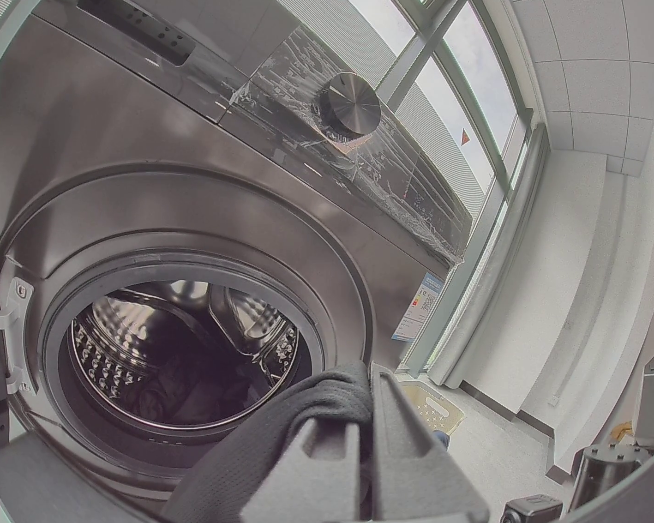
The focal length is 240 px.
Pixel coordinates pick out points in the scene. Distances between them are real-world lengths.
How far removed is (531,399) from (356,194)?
2.753 metres

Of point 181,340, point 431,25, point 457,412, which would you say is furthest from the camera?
point 431,25

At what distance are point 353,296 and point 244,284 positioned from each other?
0.128 m

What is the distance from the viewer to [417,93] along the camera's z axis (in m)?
1.076

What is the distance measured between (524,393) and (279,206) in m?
2.500

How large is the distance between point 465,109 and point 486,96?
0.412 m

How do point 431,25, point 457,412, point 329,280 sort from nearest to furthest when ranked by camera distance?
point 329,280, point 457,412, point 431,25

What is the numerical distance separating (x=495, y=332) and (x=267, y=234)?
243.0cm

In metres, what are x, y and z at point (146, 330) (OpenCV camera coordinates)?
(-0.380, 0.148, 0.439)

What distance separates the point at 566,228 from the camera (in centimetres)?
164.5

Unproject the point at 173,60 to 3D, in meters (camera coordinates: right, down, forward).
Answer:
(-0.114, -0.137, 0.121)

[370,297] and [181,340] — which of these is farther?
[181,340]

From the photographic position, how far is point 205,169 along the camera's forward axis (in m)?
0.165

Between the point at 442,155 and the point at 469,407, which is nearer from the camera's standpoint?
the point at 442,155

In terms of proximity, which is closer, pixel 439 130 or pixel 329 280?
pixel 329 280

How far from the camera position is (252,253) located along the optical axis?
21.4 centimetres

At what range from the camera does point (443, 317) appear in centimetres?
180.3

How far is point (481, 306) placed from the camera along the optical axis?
69.48 inches

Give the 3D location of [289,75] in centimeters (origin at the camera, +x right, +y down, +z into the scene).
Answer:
(-3.4, -14.5, 15.7)

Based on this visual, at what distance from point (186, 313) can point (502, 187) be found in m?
2.480

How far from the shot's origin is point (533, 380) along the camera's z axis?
150.6cm

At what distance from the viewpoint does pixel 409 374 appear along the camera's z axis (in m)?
1.868

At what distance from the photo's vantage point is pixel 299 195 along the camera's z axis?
205mm
